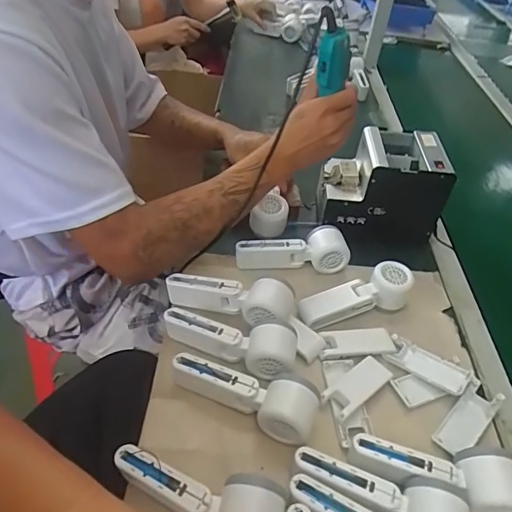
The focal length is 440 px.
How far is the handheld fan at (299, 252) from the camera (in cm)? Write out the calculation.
Edge pixels: (235, 249), (349, 249)
Physical size ≈ 17.2 cm
Size in the image = 349 - 235 = 114 px
Distance = focal length · physical size / size in the image = 440 · 17.2 / 114 = 66.4 cm
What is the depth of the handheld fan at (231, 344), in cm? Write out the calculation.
Edge pixels: (167, 333), (296, 354)
Physical size ≈ 16.0 cm
Size in the image = √((296 - 167)² + (354 - 333)²) = 131 px
Distance = focal length · physical size / size in the image = 440 · 16.0 / 131 = 53.7 cm
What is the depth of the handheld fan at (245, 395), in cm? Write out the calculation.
Edge pixels: (174, 377), (317, 413)
Physical size ≈ 16.3 cm
Size in the image = √((317 - 174)² + (413 - 377)²) = 147 px
Distance = focal length · physical size / size in the image = 440 · 16.3 / 147 = 48.8 cm
